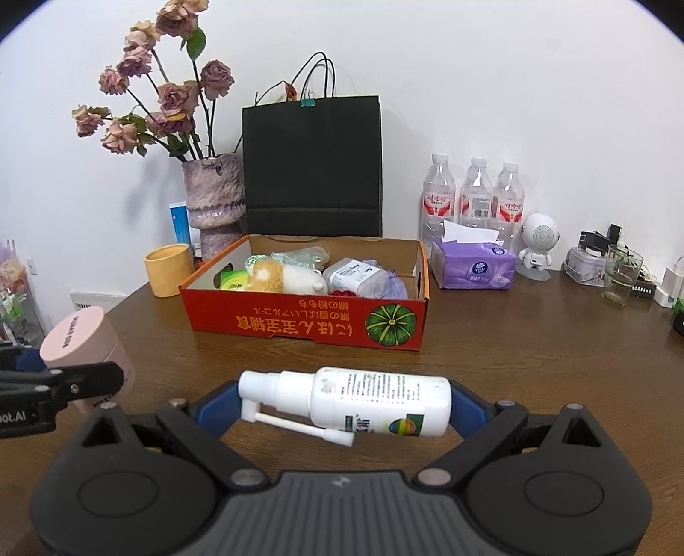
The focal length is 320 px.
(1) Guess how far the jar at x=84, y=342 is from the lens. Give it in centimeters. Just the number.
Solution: 13.3
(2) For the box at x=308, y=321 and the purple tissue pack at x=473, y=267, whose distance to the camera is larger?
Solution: purple tissue pack
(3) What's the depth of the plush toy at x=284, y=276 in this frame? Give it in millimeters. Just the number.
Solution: 452
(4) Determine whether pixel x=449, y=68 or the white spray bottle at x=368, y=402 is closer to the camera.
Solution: white spray bottle at x=368, y=402
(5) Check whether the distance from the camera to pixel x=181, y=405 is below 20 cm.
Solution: yes
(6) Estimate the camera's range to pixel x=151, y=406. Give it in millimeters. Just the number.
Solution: 299
